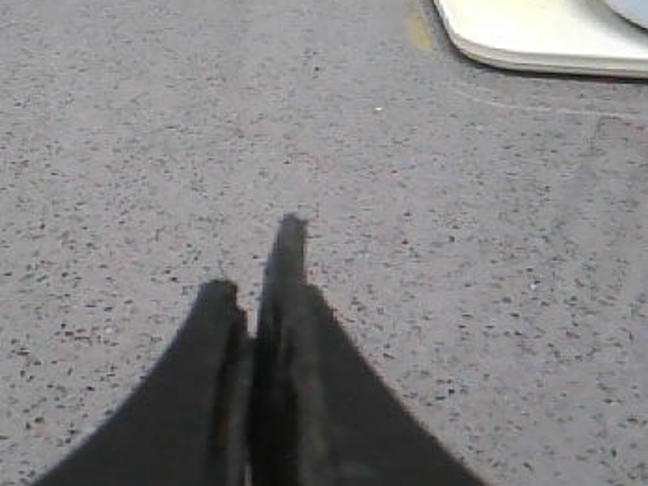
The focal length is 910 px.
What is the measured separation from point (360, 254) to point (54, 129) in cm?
14.3

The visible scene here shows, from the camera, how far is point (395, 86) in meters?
0.430

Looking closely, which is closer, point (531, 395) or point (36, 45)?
point (531, 395)

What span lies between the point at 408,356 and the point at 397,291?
0.100ft

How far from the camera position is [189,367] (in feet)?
0.314

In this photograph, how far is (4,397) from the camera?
0.741 feet

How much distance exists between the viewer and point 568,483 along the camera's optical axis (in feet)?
0.725

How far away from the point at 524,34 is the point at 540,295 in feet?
0.888

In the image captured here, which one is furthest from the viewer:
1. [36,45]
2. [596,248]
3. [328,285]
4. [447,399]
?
[36,45]

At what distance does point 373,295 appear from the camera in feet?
0.915

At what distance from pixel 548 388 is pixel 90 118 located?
0.710 feet

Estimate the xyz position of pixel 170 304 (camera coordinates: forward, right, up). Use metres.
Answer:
(0.265, -0.044, -0.018)

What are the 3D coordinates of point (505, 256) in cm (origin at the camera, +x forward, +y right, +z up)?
(30.4, 5.9, -0.4)

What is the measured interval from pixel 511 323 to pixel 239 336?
175 mm

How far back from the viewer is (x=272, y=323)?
0.383 ft

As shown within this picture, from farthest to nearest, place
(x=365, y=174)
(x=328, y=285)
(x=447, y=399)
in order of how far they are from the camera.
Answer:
(x=365, y=174) > (x=328, y=285) > (x=447, y=399)

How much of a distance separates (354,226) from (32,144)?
13.2cm

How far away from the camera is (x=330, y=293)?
0.277 metres

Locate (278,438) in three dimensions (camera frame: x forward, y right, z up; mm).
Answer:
(96, -5, -20)

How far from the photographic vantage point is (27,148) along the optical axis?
343 mm

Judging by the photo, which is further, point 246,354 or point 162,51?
point 162,51

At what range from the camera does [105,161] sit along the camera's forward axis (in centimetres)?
33.9
